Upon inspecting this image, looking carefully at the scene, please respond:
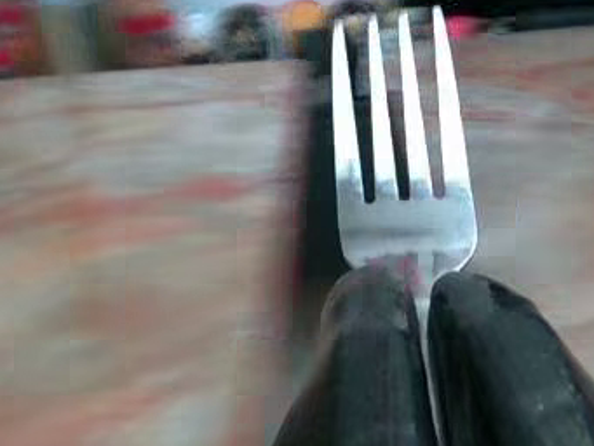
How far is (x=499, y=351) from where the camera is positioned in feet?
0.23

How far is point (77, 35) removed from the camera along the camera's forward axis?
1.04 metres

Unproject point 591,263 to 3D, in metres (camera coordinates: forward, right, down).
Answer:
(0.311, 0.134, 0.019)

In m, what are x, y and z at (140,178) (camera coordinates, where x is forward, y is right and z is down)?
(0.474, -0.102, -0.029)

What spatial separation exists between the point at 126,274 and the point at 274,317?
9.2 centimetres

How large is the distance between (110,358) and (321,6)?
1045 millimetres

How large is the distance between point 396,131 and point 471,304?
2.41 inches

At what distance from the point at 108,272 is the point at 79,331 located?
0.05m

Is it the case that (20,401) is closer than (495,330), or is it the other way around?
(495,330)

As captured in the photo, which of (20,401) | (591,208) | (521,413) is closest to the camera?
(521,413)

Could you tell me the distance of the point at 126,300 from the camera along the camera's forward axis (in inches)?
13.36

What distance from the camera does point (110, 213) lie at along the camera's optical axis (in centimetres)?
43.1

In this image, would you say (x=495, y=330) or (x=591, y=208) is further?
(x=591, y=208)

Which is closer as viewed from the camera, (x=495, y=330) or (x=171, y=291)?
(x=495, y=330)

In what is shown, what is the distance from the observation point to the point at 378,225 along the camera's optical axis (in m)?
0.12

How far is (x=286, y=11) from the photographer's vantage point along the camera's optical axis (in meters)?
1.21

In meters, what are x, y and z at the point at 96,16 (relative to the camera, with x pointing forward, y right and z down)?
(1.055, -0.287, -0.298)

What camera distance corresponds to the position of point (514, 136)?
45.9 cm

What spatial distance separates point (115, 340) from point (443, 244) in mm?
226

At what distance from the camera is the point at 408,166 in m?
0.13

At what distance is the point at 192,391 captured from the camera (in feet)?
0.90

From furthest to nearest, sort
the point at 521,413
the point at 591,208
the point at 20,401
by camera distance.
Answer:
the point at 591,208
the point at 20,401
the point at 521,413

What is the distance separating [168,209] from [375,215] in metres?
0.32
